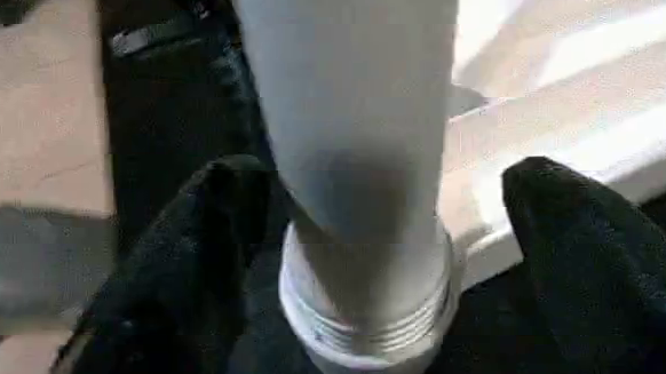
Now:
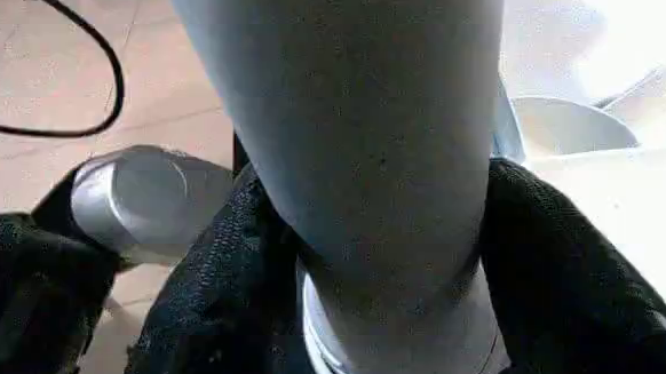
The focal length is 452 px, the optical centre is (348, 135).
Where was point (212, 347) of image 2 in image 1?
on the gripper
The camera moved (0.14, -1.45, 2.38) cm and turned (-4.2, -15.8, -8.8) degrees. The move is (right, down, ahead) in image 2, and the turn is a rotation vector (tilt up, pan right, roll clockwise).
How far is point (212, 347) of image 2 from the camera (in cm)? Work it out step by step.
In image 1: it moves with the camera, so can't triangulate
Depth by eye: about 6.1 cm
